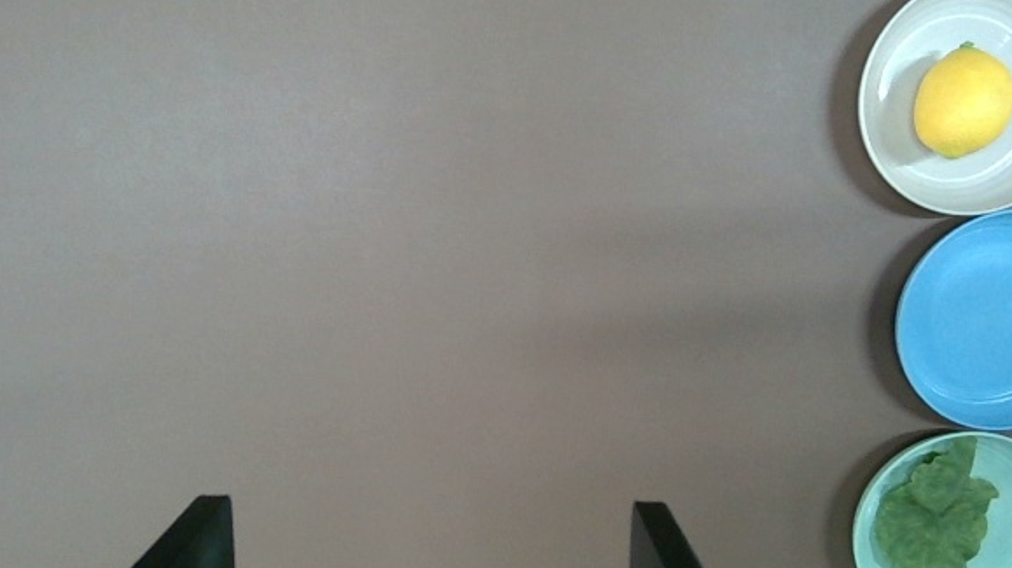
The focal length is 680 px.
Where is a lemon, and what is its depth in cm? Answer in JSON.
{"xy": [965, 96], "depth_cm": 52.2}
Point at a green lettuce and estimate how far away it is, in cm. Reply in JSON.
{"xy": [930, 519], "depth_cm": 62.9}
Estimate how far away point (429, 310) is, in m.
0.603
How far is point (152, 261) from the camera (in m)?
0.593
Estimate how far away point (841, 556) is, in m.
0.643
